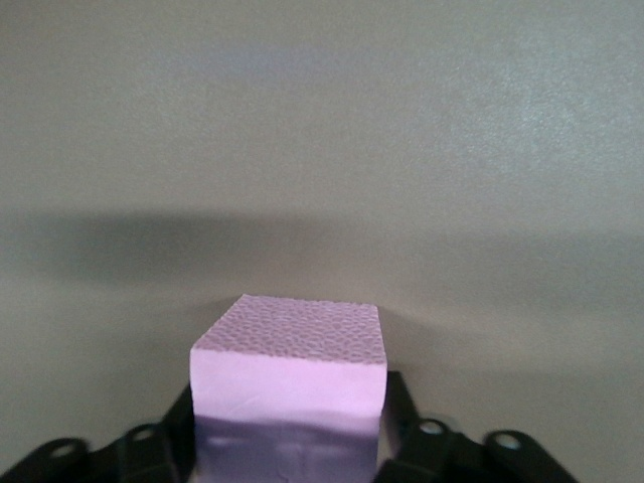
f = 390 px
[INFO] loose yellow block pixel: Loose yellow block not visible.
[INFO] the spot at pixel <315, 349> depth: 11.9 cm.
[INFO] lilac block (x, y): <293, 372>
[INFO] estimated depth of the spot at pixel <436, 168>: 15.8 cm.
